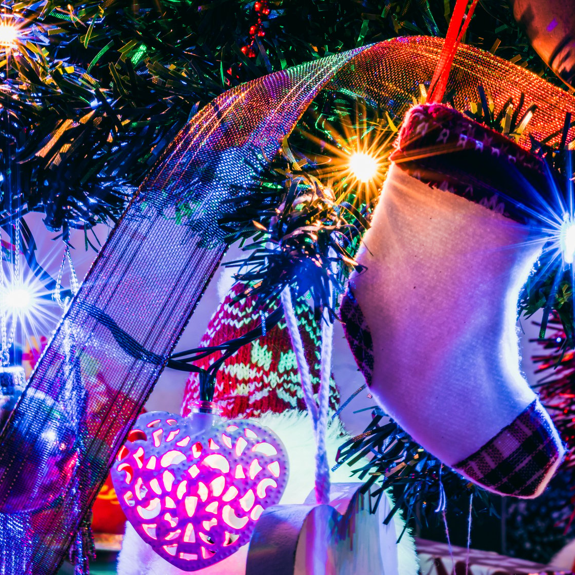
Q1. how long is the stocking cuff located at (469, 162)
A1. about 0.041 m

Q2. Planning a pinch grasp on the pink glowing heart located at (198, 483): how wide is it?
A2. about 0.052 m

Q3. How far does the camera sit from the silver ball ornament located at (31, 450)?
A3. about 0.235 m

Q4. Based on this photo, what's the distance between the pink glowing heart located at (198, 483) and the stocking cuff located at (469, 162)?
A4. about 0.143 m

